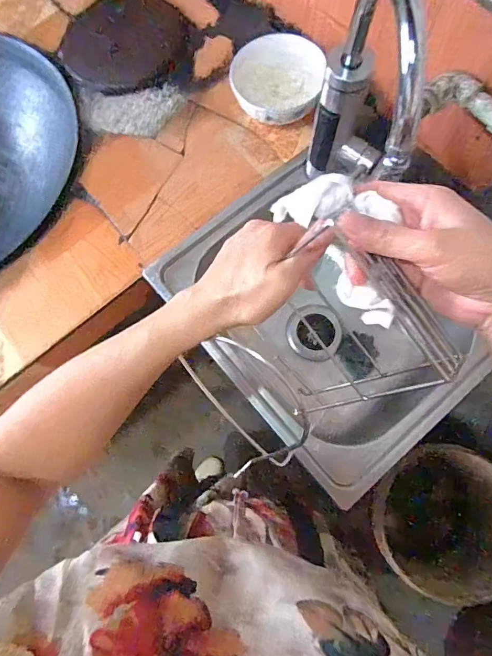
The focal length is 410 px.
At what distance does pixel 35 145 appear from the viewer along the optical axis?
831 millimetres

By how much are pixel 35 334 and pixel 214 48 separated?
1.942ft

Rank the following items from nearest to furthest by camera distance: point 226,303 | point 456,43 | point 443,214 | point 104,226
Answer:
1. point 443,214
2. point 226,303
3. point 456,43
4. point 104,226

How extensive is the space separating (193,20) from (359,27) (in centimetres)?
48.1

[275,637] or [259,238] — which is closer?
[275,637]

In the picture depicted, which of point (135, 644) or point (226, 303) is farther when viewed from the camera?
point (226, 303)

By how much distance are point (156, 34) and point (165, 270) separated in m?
0.469

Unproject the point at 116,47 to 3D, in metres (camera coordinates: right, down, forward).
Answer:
(-0.239, -0.516, 0.749)

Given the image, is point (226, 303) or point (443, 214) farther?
point (226, 303)

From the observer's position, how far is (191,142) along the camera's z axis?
0.704 meters

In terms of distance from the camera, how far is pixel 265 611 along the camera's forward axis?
240 millimetres

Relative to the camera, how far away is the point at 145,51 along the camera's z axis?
744mm

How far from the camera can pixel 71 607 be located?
216mm

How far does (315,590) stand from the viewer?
0.255 meters

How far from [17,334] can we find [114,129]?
0.386 m

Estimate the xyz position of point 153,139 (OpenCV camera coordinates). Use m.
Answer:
(-0.159, -0.325, 0.708)

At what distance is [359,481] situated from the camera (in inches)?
21.35

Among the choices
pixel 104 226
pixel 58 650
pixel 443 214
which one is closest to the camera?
pixel 58 650

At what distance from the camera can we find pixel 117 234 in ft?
2.219

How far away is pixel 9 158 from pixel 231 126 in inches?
19.80

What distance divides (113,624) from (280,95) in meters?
0.723

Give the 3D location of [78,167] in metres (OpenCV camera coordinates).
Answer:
(-0.291, -0.279, 0.709)

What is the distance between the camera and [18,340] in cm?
64.1
